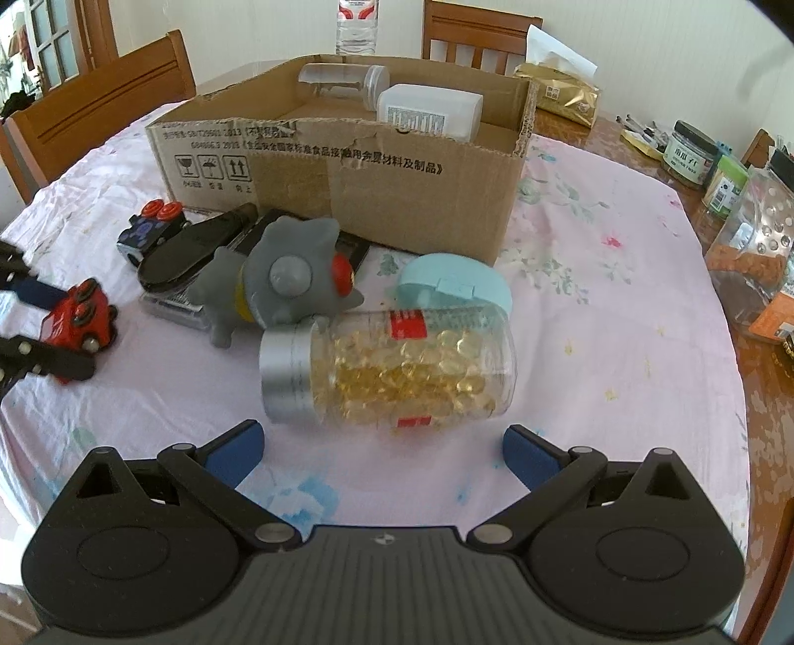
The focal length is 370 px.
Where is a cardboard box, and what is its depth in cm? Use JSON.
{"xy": [266, 142], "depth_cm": 18.0}
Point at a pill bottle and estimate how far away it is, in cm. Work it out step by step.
Position in the image: (412, 368)
Edge pixels: (260, 374), (515, 363)
Apparent size = √((515 - 260)² + (374 - 363)²) = 255 px
Actual size ≈ 9.2 cm
Distance from the camera = focal length · actual size / apparent size = 370 · 9.2 / 255 = 13.3 cm
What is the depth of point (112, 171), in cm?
30.3
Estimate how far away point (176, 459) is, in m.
0.08
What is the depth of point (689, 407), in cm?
15.7
